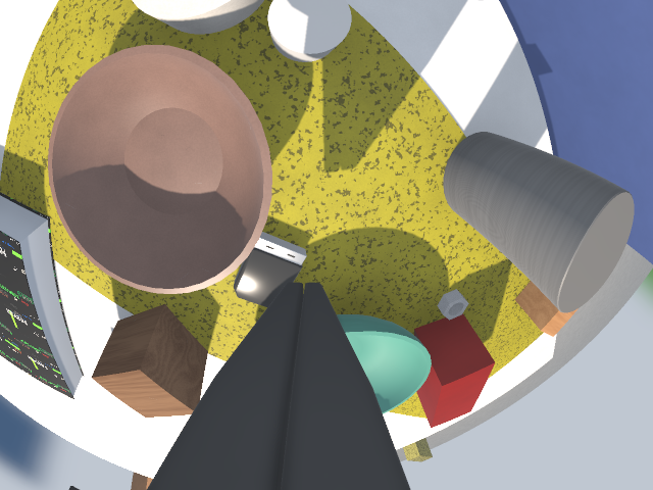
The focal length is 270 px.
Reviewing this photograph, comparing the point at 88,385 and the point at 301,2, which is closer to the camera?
the point at 301,2

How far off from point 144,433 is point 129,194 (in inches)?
15.07

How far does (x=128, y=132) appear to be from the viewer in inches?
3.78

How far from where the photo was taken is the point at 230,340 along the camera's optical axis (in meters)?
0.178

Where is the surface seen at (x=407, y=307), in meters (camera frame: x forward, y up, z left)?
(0.185, -0.045, -0.058)

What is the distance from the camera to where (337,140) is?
0.395 ft

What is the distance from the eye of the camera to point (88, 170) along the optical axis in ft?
0.292

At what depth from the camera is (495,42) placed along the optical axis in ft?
0.327

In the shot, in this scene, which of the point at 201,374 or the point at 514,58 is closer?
the point at 514,58

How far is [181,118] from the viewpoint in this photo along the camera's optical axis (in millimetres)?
100

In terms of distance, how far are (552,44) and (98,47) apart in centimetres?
58.1

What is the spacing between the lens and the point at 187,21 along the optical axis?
65 mm

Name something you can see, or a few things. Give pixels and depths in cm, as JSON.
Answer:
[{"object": "plug", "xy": [268, 270], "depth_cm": 14.0}, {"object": "cube", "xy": [153, 364], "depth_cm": 12.1}, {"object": "nut", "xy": [449, 301], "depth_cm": 17.7}, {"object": "block", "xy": [452, 369], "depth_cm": 16.1}, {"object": "bowl", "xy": [160, 169], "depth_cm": 11.0}, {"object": "cylinder", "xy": [308, 27], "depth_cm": 7.4}]

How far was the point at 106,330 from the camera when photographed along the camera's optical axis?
162mm

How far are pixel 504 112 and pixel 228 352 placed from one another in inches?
9.61

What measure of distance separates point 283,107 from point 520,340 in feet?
1.113

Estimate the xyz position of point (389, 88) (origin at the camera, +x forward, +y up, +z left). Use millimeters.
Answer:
(110, 72, -29)

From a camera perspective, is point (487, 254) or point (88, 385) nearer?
point (487, 254)
